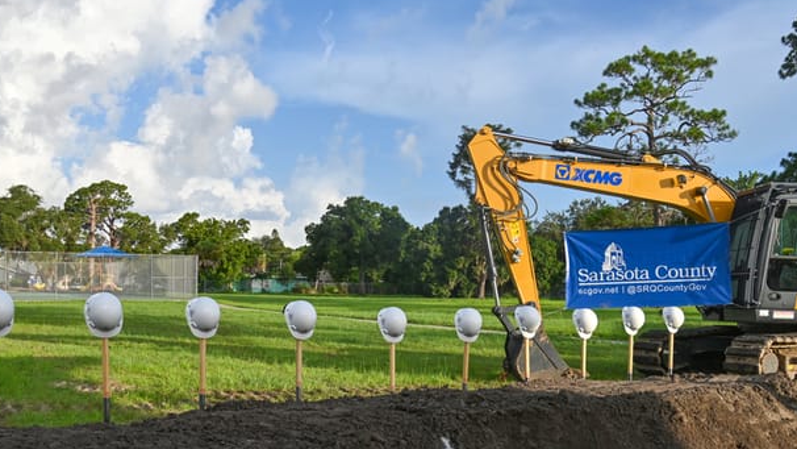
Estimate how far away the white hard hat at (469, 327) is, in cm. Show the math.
Endpoints: (468, 307), (468, 343)
Actual size ≈ 35.3 cm
Size in the image = 343 − 307 = 36 px
Focal length ≈ 710 px
Distance = focal length × actual size ÷ size in the image = 710 × 35.3 ÷ 36 = 696.2 cm
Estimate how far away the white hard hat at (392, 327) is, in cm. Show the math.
Endpoints: (392, 306), (392, 344)
Actual size ≈ 34.7 cm
Size in the image = 344 − 306 = 38 px
Distance = focal length × actual size ÷ size in the image = 710 × 34.7 ÷ 38 = 648.3 cm
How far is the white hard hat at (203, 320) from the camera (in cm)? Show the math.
Endpoints: (203, 296), (203, 339)
Actual size ≈ 34.5 cm
Size in the image = 339 − 296 = 43 px
Distance = focal length × actual size ÷ size in the image = 710 × 34.5 ÷ 43 = 569.7 cm
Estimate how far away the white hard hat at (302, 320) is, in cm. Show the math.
Endpoints: (300, 299), (300, 341)
Actual size ≈ 35.1 cm
Size in the image = 341 − 299 = 42 px
Distance = focal length × actual size ÷ size in the image = 710 × 35.1 ÷ 42 = 593.4 cm
